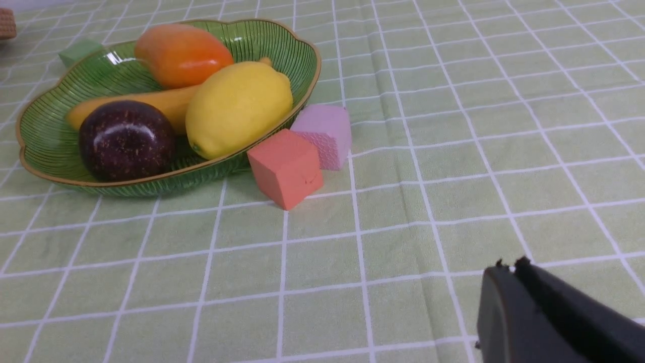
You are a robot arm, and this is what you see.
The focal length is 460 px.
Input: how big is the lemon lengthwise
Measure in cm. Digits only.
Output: 8.6
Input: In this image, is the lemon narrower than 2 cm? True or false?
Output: false
